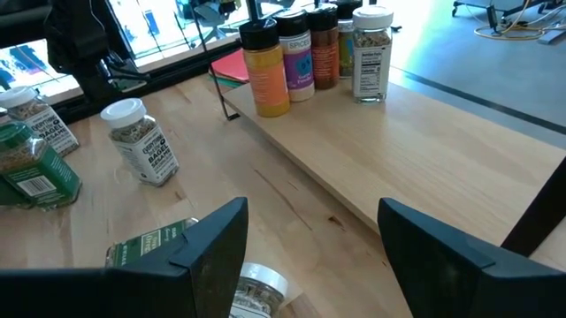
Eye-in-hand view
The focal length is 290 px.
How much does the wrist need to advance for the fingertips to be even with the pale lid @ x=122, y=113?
~21.1 centimetres
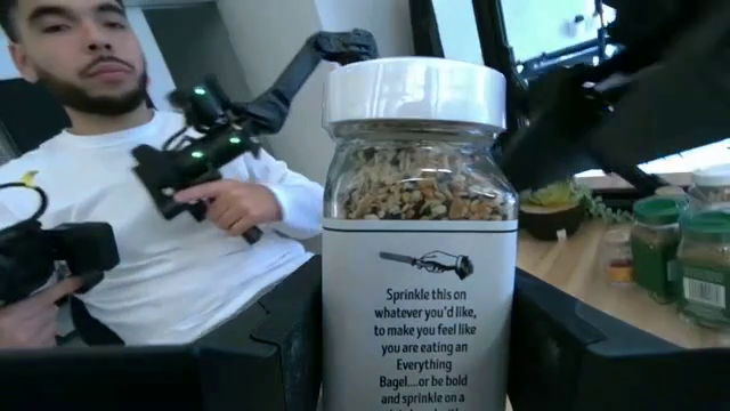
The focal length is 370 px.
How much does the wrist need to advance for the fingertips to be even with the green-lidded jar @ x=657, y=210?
~25.6 centimetres
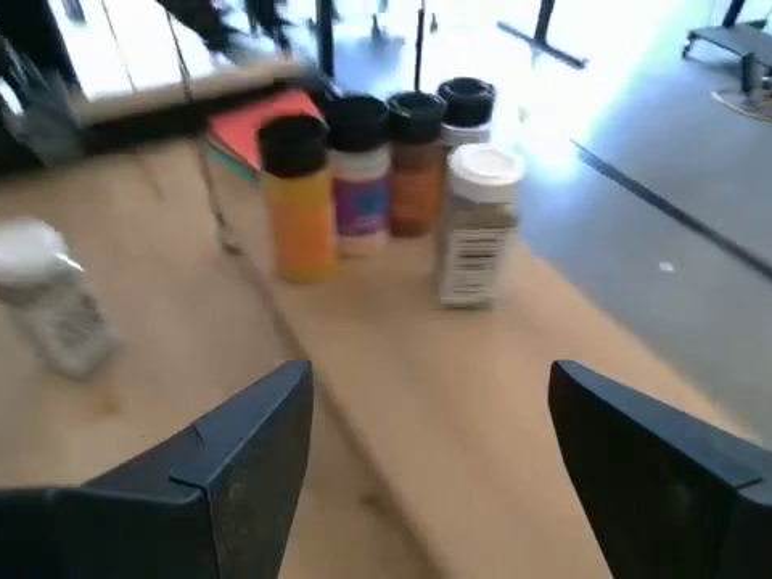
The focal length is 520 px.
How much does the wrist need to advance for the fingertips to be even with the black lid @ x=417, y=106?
~28.1 centimetres
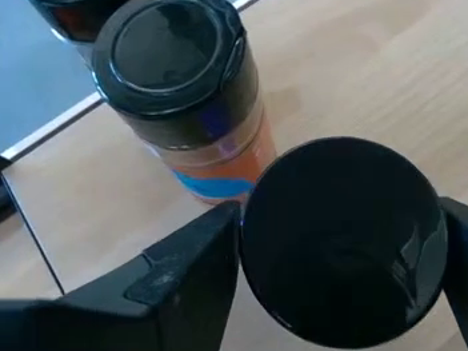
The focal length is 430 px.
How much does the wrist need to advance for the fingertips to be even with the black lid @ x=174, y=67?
~1.7 centimetres
